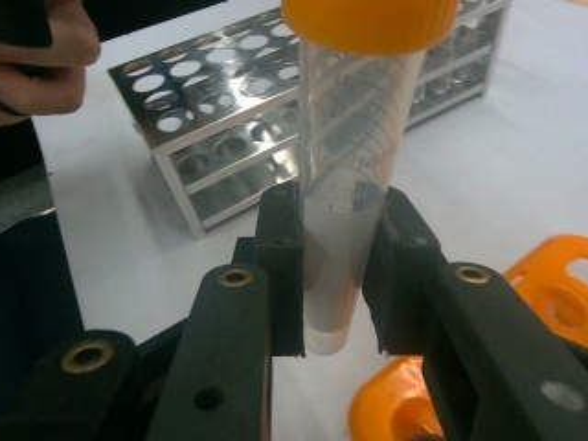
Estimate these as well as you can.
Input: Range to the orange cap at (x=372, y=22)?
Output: 50 millimetres
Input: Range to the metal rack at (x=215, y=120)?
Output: 203 millimetres
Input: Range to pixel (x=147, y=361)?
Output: 67 millimetres
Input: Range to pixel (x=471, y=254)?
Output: 215 millimetres
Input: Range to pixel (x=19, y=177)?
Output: 1290 millimetres
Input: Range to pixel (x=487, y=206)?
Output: 234 millimetres
